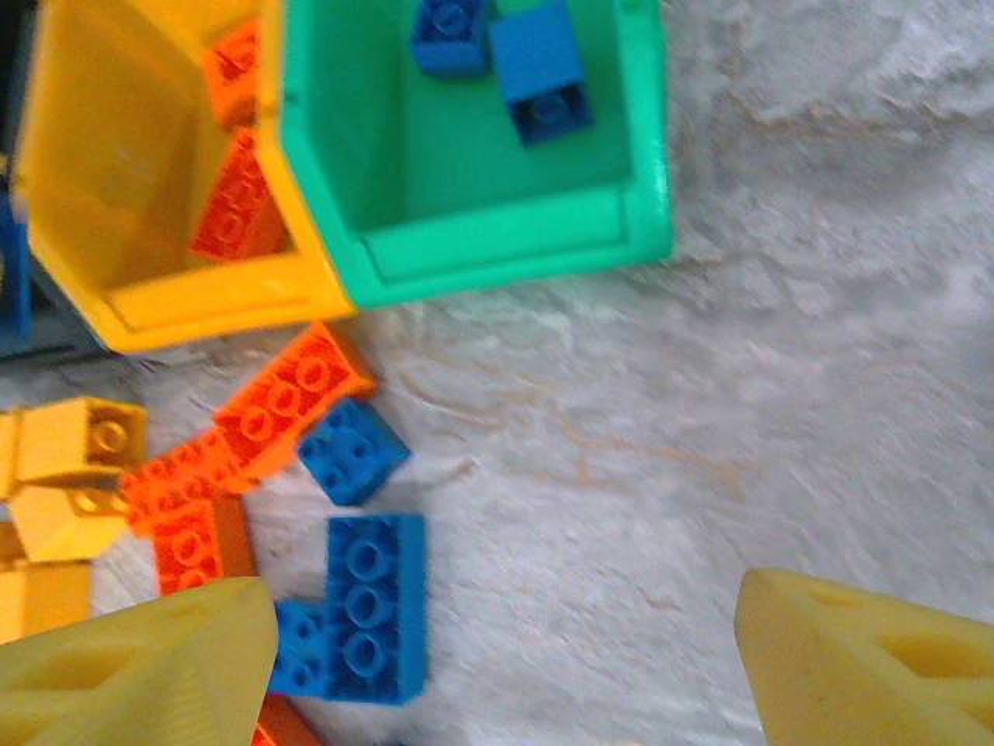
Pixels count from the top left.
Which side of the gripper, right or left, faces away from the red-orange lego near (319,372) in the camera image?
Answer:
Right.
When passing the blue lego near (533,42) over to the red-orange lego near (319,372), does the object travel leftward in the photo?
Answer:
Yes.
